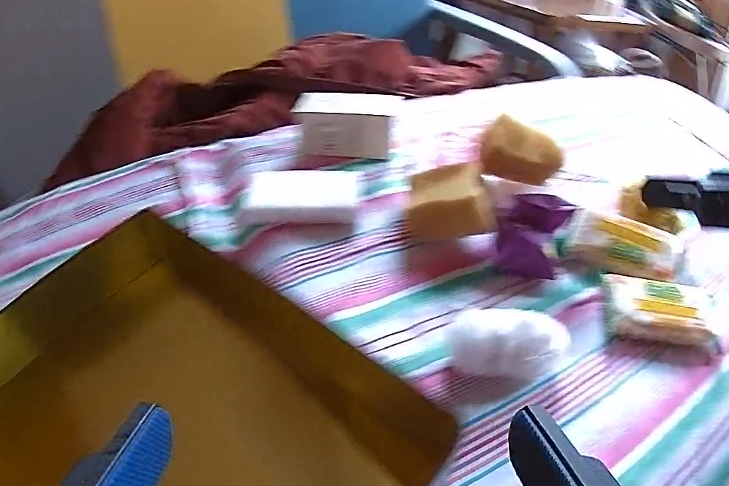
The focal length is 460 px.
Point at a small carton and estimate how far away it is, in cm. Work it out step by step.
Position in the image: (340, 125)
Endpoints: (297, 122), (392, 127)
Size in pixels = √((392 − 297)² + (127 − 122)²) = 95 px
Real size ≈ 9.5 cm
Depth = focal length × real size / size in pixels = 460 × 9.5 / 95 = 46.0 cm
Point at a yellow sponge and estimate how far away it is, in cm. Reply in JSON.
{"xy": [517, 152], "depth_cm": 31.4}
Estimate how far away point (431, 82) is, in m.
0.628
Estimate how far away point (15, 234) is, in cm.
41.8
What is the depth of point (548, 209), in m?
0.323
